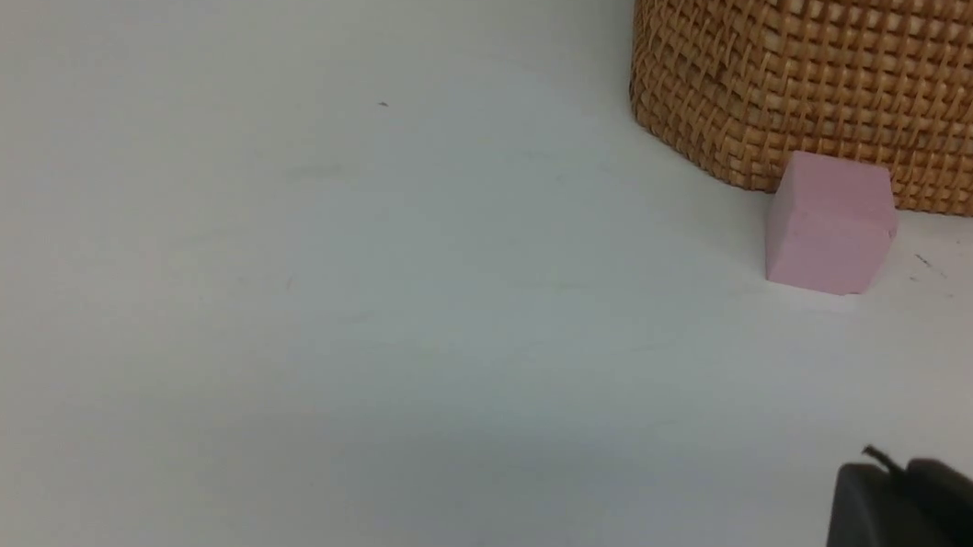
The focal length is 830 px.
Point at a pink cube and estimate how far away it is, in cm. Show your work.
Pixel: (833, 213)
Edges: (818, 290), (844, 160)
Span in the image = sqrt((844 - 818)^2 + (290 - 160)^2) = 133 px
Actual span ≈ 4.7 cm
Depth = focal length * actual span / span in the image = 830 * 4.7 / 133 = 29.3 cm
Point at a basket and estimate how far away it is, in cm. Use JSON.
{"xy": [964, 78], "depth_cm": 29.4}
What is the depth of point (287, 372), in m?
0.257
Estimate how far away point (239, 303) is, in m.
0.273
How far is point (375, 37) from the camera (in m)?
0.386
